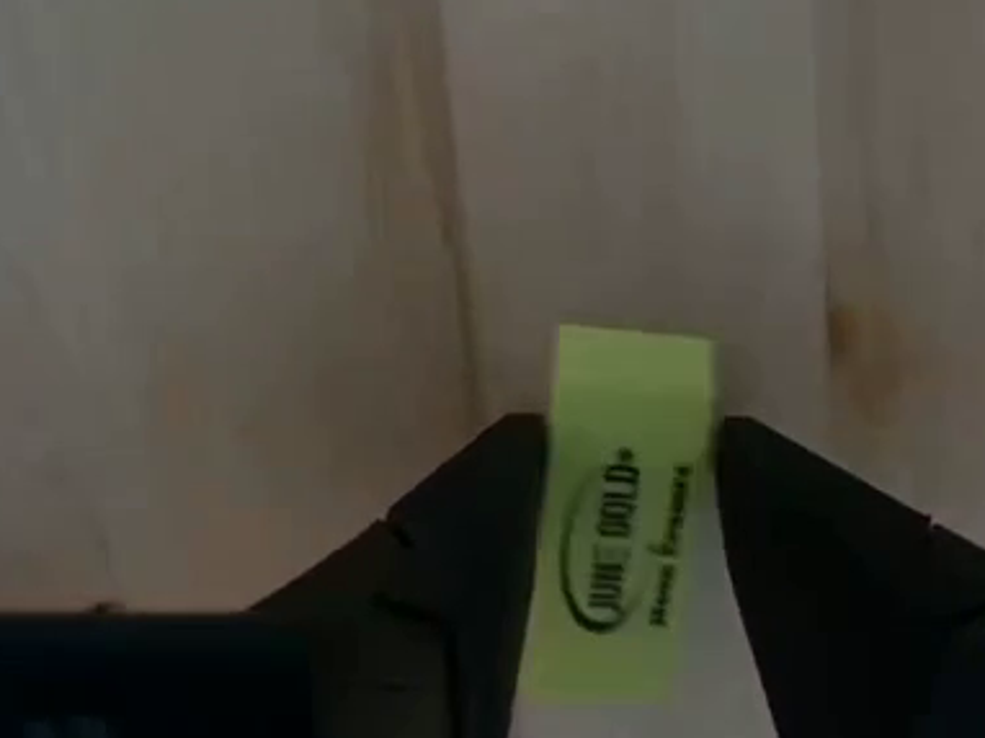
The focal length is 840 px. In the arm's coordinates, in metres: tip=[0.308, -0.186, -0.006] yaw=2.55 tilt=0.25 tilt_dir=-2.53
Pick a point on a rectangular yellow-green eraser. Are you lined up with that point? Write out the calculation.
Rectangular yellow-green eraser: pixel (630, 411)
Going straight down, the gripper lands at: (642, 464)
Gap right in the picture ≈ -0.003 m
Gap up in the picture ≈ 0.008 m
Picture right, in the arm's axes = (cos(yaw), sin(yaw)) = (cos(2.55), sin(2.55)) = (-0.830, 0.558)
Picture up, in the arm's axes = (-sin(yaw), cos(yaw)) = (-0.558, -0.830)
Move = gap right * picture right + gap up * picture up = -0.003 * (-0.830, 0.558) + 0.008 * (-0.558, -0.830) = (-0.002, -0.008) m
Goal = tip + move = (0.308, -0.186) + (-0.002, -0.008) = (0.306, -0.194) m
Length of the move = sqrt((-0.002)^2 + (-0.008)^2) = 0.008 m
Lined up (within 0.02 m)? 0.008 < 0.02, so yes
